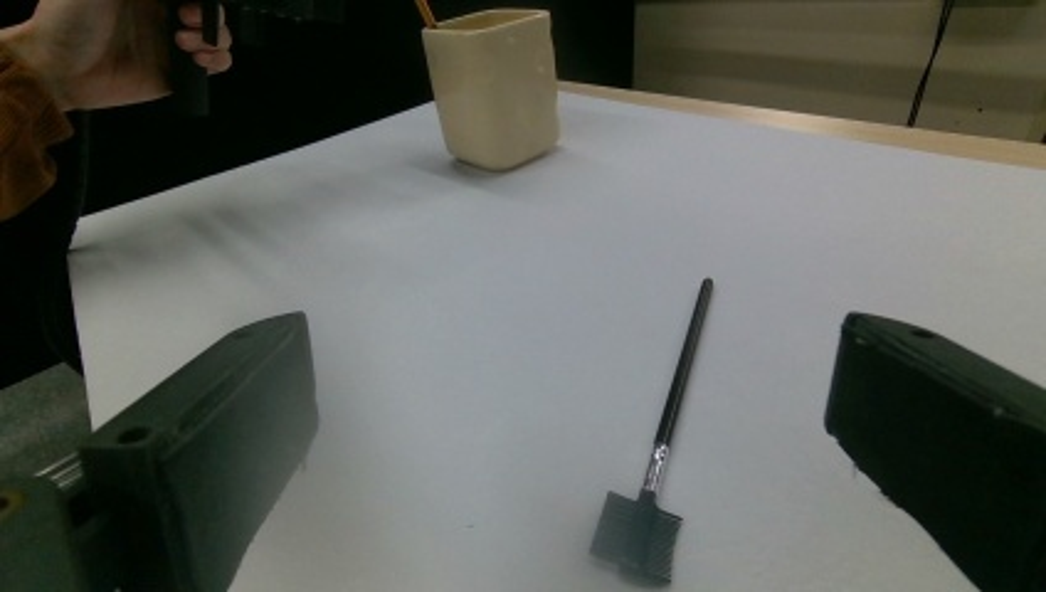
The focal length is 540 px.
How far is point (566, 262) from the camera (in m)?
0.318
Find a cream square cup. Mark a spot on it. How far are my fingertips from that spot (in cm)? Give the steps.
Where the fingertips would meet: pixel (564, 326), depth ≈ 11.2 cm
Cream square cup: pixel (489, 48), depth ≈ 38.4 cm
Forward = object depth - fingertip depth = 38.4 - 11.2 = 27.2 cm
Right of the fingertips ≈ -3.2 cm
Down from the fingertips ≈ -18.4 cm
Distance = √(forward² + right² + down²) = √(27.2² + (-3.2)² + (-18.4)²) = 33.0 cm
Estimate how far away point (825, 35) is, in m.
1.290
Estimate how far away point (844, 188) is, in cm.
34.4
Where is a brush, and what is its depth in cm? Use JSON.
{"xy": [632, 541], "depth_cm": 17.2}
